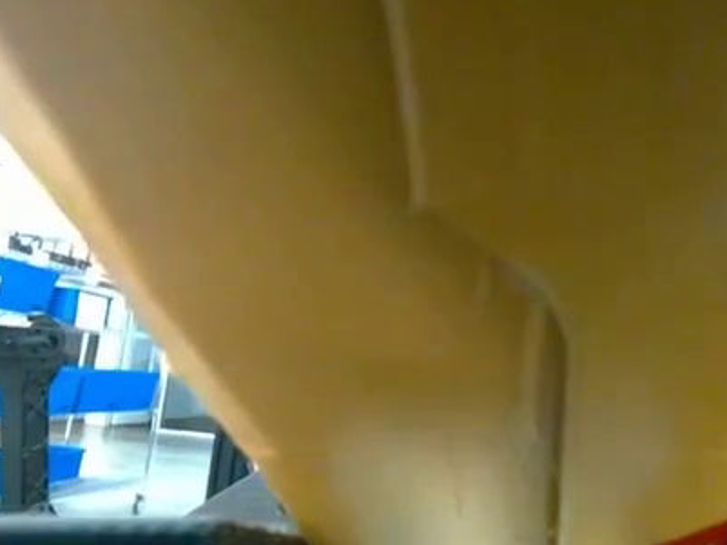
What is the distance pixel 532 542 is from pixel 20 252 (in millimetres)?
4152

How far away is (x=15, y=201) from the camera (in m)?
3.921

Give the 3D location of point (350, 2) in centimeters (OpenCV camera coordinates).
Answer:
(-0.1, -1.9, 4.2)

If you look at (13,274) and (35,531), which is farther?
(13,274)

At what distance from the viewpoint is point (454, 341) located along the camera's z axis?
0.051 meters

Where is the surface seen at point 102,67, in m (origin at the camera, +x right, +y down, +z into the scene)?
(-0.019, -0.015, 0.046)

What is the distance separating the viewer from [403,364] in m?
0.053

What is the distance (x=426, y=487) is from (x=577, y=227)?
0.030m

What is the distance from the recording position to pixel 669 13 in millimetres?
39

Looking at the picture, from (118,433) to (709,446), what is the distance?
18.400ft

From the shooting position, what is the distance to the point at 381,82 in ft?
0.142

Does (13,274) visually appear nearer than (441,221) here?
No

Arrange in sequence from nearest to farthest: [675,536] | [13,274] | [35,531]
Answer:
[35,531]
[675,536]
[13,274]

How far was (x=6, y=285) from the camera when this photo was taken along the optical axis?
3519mm

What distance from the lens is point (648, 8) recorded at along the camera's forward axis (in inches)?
1.55

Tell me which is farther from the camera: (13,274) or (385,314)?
(13,274)

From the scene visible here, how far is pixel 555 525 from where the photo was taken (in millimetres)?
59

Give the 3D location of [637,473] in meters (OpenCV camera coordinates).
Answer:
(0.027, 0.020, 0.055)

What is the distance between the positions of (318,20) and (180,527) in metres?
0.034

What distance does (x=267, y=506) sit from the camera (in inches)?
2.44

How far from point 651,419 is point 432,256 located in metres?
0.027

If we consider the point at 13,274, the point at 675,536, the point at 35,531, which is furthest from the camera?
the point at 13,274
